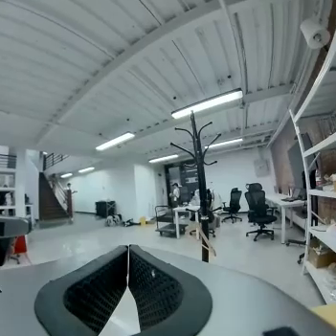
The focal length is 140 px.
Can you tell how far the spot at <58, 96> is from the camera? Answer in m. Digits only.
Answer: 1.85
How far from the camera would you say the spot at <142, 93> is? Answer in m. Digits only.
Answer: 2.39
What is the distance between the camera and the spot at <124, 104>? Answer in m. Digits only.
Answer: 2.61
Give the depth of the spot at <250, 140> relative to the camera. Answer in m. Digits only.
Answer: 5.02
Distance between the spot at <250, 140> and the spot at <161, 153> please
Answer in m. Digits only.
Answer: 3.32
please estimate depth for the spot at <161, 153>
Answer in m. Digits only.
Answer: 5.84
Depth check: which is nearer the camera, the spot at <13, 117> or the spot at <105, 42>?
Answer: spot at <105, 42>
